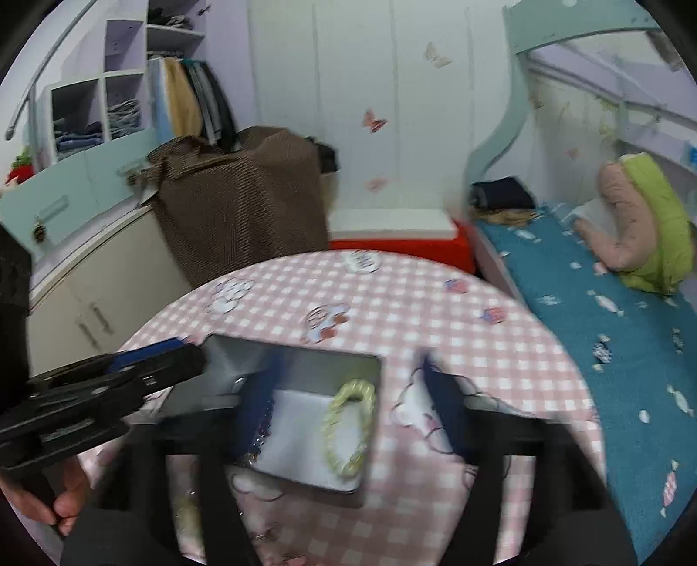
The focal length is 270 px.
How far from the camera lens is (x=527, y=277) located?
30.96 inches

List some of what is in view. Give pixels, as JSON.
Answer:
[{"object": "pale yellow bead bracelet", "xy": [349, 429]}, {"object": "bed", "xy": [609, 330]}]

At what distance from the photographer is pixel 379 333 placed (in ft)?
0.92

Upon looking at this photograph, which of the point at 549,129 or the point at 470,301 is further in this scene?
the point at 549,129

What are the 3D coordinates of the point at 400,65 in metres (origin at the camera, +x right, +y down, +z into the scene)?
(0.257, -1.078, 0.987)

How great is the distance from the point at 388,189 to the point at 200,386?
140.3 cm

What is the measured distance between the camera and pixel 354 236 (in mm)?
1248

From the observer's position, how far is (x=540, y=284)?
74.6 cm

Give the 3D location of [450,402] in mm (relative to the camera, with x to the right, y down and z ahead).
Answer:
(38, 44, 87)

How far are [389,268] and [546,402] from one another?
0.27m

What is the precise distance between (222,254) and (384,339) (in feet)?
2.42

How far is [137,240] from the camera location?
69.4cm

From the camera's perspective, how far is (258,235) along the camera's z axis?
0.76m

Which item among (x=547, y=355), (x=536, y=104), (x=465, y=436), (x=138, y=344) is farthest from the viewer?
(x=536, y=104)

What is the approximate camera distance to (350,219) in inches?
53.63

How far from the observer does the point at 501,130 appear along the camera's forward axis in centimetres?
107.7

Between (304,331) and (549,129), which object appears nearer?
(304,331)

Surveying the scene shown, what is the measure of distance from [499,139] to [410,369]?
1413 mm
